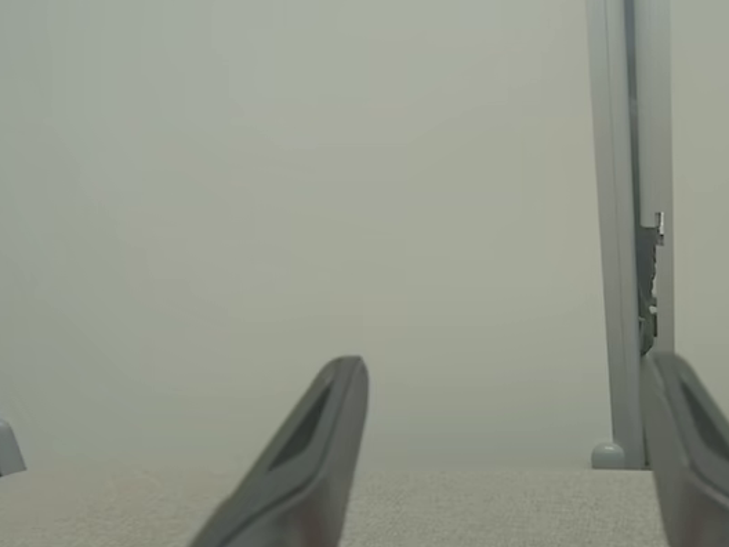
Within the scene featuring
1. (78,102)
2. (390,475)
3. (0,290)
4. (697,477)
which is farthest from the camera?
(0,290)

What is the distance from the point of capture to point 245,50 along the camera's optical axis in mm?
793

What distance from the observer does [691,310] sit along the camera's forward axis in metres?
0.650

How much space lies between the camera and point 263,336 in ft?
2.907

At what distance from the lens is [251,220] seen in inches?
33.35

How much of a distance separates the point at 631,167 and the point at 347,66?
31.4 centimetres

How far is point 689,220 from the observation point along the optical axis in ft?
2.066

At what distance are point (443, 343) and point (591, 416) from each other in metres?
0.186

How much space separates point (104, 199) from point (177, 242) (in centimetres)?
11.2

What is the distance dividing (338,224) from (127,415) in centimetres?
46.0

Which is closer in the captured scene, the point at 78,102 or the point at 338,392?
the point at 338,392

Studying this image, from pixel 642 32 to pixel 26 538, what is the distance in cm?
64.1

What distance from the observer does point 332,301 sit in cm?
82.7

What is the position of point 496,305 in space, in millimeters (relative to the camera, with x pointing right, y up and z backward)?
(143, -36, -735)

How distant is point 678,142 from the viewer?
2.026 feet

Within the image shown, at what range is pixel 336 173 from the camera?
2.566 ft

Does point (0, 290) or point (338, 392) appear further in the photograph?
point (0, 290)

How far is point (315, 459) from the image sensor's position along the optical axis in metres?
0.085

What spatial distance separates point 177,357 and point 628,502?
0.695 metres

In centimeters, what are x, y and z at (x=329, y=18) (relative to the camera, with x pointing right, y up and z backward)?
(-3.3, 26.2, -74.0)

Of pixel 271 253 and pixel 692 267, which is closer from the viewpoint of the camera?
pixel 692 267

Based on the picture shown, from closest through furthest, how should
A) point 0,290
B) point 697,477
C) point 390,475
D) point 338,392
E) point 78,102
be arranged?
point 697,477 → point 338,392 → point 390,475 → point 78,102 → point 0,290

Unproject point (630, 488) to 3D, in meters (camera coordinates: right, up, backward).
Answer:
(0.169, -0.138, -0.408)
